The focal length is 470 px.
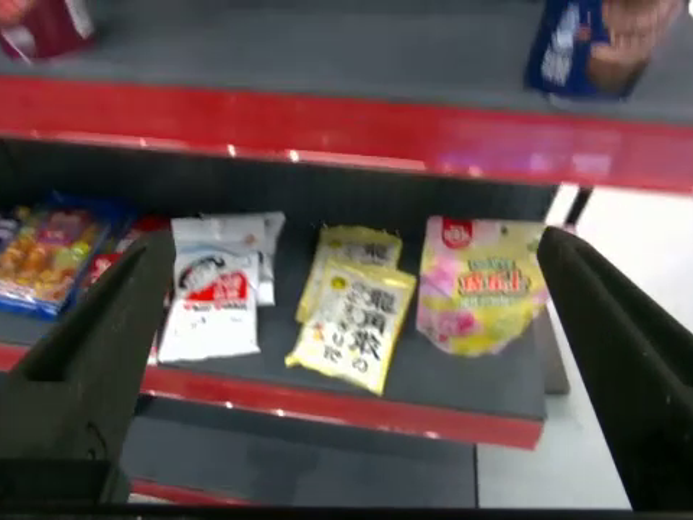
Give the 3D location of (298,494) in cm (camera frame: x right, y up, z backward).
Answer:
(-9.4, -45.9, -91.6)

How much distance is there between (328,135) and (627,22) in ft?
0.547

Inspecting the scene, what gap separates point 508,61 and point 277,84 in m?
0.157

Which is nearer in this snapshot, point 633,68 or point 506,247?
point 633,68

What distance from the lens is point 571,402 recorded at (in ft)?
3.843

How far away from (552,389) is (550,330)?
16.4 centimetres

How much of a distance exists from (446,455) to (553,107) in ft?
2.804

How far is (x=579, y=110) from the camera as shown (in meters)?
0.283

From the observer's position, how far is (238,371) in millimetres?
633

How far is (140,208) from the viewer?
0.840 m

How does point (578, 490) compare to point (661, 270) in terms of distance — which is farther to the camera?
point (661, 270)

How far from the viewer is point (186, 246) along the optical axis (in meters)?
0.713

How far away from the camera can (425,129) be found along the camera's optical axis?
29.2 cm

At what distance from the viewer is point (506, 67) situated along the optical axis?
12.57 inches

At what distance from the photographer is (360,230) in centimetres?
79.5

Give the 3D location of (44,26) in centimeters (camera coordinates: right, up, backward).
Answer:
(-20.1, 15.5, -30.2)

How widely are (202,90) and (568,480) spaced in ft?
3.667

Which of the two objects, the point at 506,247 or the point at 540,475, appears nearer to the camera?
the point at 506,247

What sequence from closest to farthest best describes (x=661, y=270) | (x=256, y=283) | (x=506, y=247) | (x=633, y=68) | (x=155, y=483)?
(x=633, y=68) < (x=506, y=247) < (x=256, y=283) < (x=155, y=483) < (x=661, y=270)

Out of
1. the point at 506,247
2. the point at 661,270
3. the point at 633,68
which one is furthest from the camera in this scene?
the point at 661,270

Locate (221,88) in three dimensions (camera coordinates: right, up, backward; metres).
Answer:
(-0.080, 0.109, -0.298)

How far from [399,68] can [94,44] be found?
23.3cm

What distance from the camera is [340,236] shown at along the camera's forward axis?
0.780 metres
